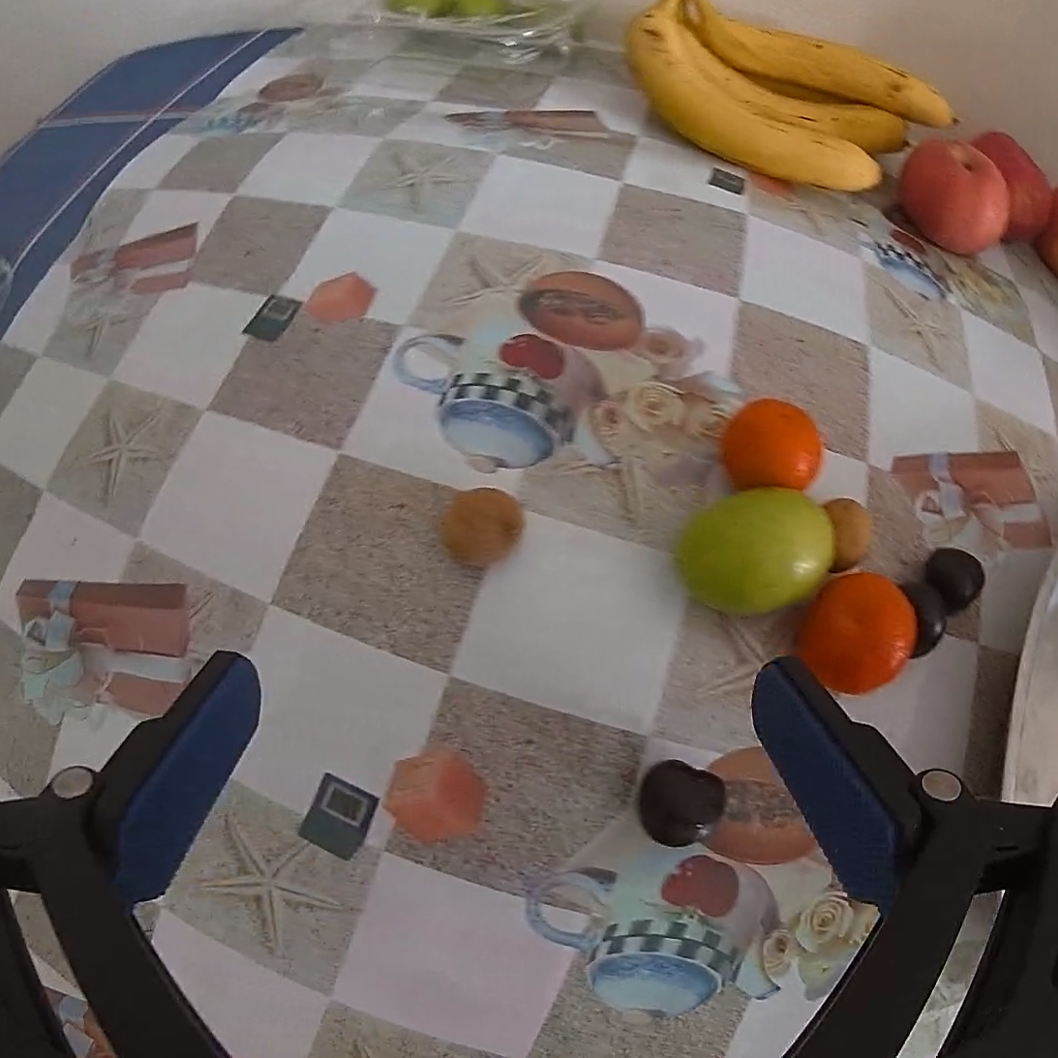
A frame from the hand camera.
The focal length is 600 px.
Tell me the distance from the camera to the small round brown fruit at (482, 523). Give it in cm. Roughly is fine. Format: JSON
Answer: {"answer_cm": 18}
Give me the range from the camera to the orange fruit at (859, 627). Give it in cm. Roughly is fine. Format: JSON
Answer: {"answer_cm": 15}
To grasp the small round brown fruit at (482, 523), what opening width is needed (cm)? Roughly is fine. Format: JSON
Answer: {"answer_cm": 2}
